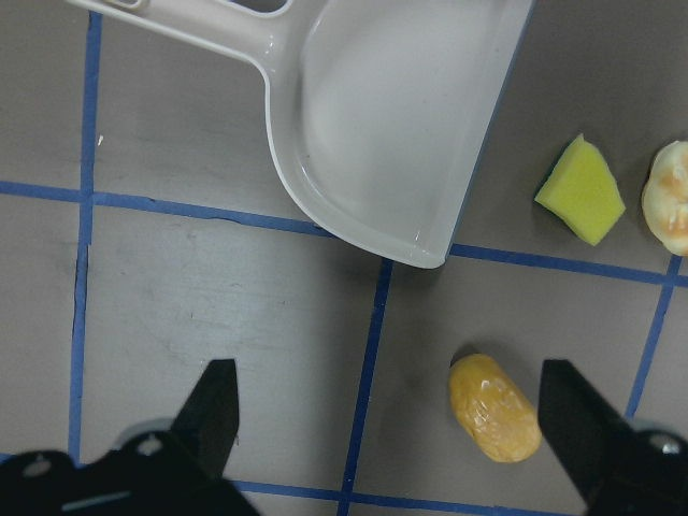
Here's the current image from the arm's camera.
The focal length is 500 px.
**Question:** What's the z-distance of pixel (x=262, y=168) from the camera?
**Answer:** 39 cm from the camera.

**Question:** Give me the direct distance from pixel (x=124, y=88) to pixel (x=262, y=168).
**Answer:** Roughly 12 cm in a straight line.

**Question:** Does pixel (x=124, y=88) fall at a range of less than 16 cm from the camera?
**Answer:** no

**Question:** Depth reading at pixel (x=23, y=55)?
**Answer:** 36 cm or so.

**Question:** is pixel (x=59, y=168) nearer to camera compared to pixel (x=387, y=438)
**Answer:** yes

